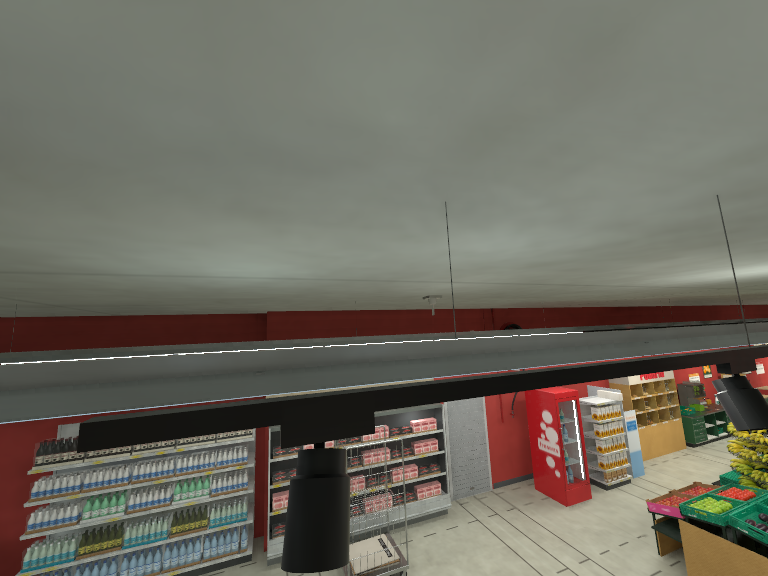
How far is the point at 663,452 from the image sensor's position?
716.9cm

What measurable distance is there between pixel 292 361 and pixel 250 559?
5.380 m

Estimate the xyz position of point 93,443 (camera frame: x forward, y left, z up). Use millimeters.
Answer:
(384, 366, -196)

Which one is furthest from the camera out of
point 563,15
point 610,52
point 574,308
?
point 574,308

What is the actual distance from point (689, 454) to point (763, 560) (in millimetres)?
5254

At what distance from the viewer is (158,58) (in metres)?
0.470

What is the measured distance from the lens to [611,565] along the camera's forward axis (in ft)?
13.011

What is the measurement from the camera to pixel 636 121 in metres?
0.665

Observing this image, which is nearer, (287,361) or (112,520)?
(287,361)

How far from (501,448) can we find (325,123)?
278.29 inches

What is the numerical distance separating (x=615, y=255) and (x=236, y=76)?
7.490 feet

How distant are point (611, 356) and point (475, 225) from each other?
69.3 cm

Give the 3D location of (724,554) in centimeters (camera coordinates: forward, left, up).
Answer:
(342.0, -382.4, -299.3)

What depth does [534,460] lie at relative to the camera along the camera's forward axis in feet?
19.440

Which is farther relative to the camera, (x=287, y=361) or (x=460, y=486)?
(x=460, y=486)

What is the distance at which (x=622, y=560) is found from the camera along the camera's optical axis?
4041 millimetres

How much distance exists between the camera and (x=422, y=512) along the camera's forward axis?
16.212 feet

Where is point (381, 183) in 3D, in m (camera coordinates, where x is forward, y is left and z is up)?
(0.893, 0.007, 0.306)

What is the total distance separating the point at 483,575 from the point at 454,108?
17.469 ft

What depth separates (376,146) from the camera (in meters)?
0.715

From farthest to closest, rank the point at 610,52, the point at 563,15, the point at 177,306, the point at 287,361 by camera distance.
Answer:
1. the point at 177,306
2. the point at 287,361
3. the point at 610,52
4. the point at 563,15

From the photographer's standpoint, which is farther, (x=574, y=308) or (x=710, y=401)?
(x=710, y=401)

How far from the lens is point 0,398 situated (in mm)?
556
